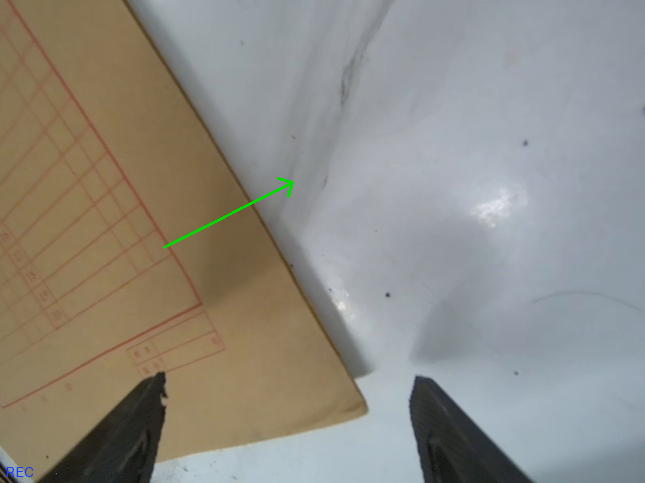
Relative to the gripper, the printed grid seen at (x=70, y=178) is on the left.
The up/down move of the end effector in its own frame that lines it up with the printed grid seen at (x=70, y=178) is 45 mm up.
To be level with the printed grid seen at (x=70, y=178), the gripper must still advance 53 mm.
